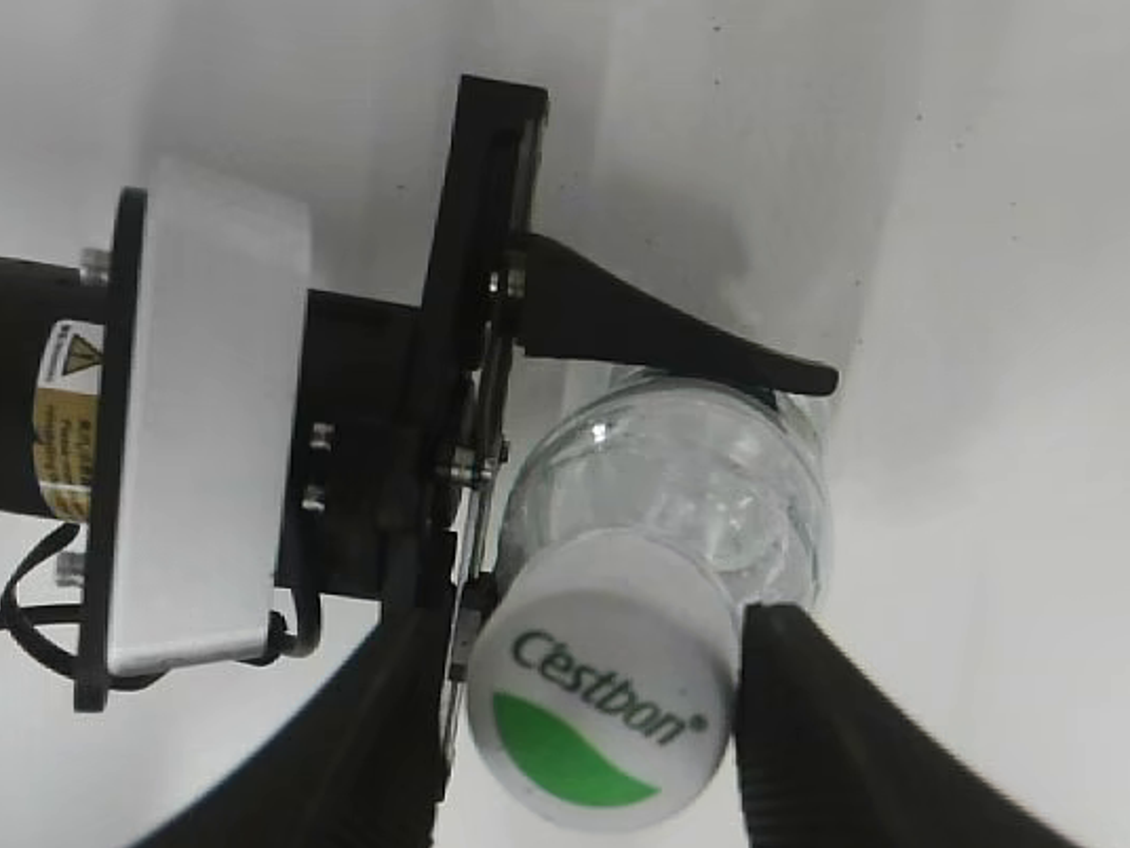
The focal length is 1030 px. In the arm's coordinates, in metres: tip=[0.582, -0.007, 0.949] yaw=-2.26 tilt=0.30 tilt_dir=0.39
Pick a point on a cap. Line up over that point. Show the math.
Cap: at (599, 709)
Spot straight below the gripper: (589, 684)
Gap right in the image ~ 0.004 m
Gap up in the image ~ 0.002 m
Image right, in the arm's axes = (cos(yaw), sin(yaw)) = (cos(-2.26), sin(-2.26)) = (-0.636, -0.772)
Image up, in the arm's axes = (-sin(yaw), cos(yaw)) = (0.772, -0.636)
Move = gap right * image right + gap up * image up = 0.004 * (-0.636, -0.772) + 0.002 * (0.772, -0.636) = (-0.001, -0.004) m
New position = tip + move = (0.582, -0.007) + (-0.001, -0.004) = (0.581, -0.011) m
Length of the move = sqrt((-0.001)**2 + (-0.004)**2) = 0.004 m
Lined up already (within 0.02 m)? 0.004 < 0.02, so yes
